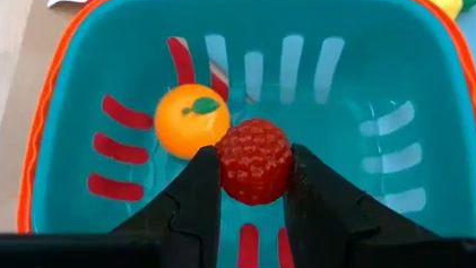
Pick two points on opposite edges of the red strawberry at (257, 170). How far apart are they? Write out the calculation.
Physical size ≈ 2.3 cm
Edges: (249, 120), (263, 204)
Apparent size = √((263 − 249)² + (204 − 120)²) = 85 px
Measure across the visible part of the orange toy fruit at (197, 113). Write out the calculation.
Physical size ≈ 4.9 cm
Edges: (158, 137), (221, 99)
Apparent size = √((221 − 158)² + (137 − 99)²) = 74 px
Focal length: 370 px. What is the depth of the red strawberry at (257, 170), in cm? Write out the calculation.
Distance = focal length × physical size ÷ apparent size = 370 × 2.3 ÷ 85 = 10.0 cm
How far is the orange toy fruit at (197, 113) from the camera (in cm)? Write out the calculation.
Distance = focal length × physical size ÷ apparent size = 370 × 4.9 ÷ 74 = 24.5 cm
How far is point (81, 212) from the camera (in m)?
0.21
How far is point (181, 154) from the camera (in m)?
0.25
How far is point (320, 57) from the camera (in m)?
0.25
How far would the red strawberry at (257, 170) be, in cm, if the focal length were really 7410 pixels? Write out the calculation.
Distance = focal length × physical size ÷ apparent size = 7410 × 2.3 ÷ 85 = 200.5 cm
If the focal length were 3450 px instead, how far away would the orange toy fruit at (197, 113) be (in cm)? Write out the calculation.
Distance = focal length × physical size ÷ apparent size = 3450 × 4.9 ÷ 74 = 228.4 cm
